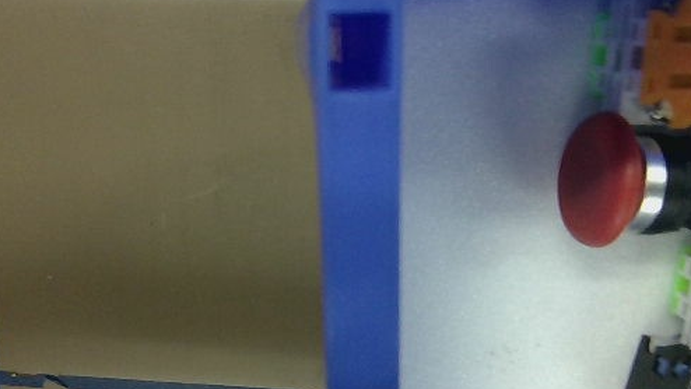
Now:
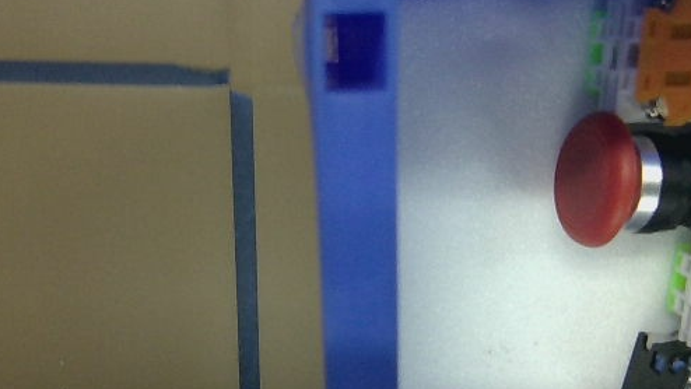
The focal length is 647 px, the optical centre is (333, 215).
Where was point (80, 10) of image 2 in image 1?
out of view
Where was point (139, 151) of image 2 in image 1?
out of view
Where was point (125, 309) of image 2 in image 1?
out of view
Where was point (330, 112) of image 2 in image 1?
moved
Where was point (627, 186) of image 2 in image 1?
moved
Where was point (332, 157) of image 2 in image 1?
moved
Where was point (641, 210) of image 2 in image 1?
moved
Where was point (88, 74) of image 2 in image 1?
out of view
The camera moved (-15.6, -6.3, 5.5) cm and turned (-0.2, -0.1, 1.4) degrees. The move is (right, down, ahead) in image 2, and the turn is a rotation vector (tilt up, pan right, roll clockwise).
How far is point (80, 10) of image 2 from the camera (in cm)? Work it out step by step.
Same point in image 1: out of view, so can't triangulate
Depth by eye ≈ 28.2 cm
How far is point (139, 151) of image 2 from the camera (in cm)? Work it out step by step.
Same point in image 1: out of view, so can't triangulate
Depth by eye ≈ 29.6 cm
